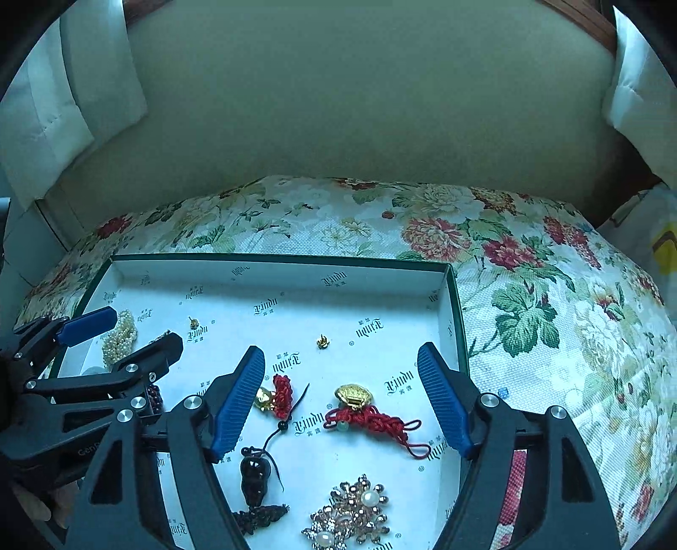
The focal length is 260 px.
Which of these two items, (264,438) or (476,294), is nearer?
(264,438)

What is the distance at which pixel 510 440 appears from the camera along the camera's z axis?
2.07 inches

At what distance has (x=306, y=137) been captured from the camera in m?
0.34

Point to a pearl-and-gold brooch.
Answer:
[351,516]

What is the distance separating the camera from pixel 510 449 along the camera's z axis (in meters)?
0.05

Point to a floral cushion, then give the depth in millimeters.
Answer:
(529, 296), 182 millimeters

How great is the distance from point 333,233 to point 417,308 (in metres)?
0.11

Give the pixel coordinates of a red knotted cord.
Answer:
(368, 413)

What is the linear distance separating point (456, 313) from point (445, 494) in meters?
0.11

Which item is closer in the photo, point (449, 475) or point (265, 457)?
point (449, 475)

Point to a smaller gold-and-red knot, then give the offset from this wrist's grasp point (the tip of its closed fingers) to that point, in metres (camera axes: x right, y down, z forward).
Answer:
(275, 396), offset (-0.040, 0.030, 0.011)

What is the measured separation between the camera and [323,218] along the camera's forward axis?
25.8 centimetres

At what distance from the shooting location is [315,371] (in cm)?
15.8

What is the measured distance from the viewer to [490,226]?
0.27 m

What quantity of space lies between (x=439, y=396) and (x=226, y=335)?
152mm

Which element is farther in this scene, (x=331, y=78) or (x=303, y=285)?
(x=331, y=78)

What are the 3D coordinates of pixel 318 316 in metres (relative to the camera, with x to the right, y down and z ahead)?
(-0.017, 0.023, 0.183)

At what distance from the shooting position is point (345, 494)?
0.10 meters

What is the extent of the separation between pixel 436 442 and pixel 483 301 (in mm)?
114

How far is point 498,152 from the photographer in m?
0.34

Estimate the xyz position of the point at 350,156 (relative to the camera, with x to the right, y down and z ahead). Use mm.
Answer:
(14, -196, 368)
